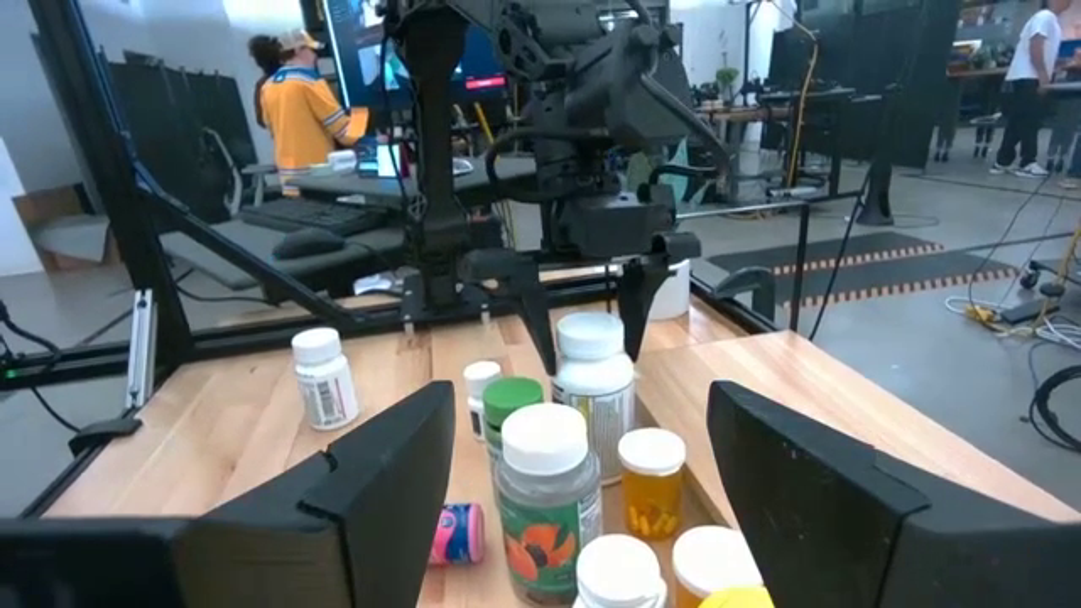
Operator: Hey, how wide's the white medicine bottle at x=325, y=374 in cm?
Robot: roughly 4.8 cm
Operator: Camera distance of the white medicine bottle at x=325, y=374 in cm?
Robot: roughly 52.5 cm
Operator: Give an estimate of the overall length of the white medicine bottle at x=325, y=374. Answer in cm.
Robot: roughly 10.1 cm
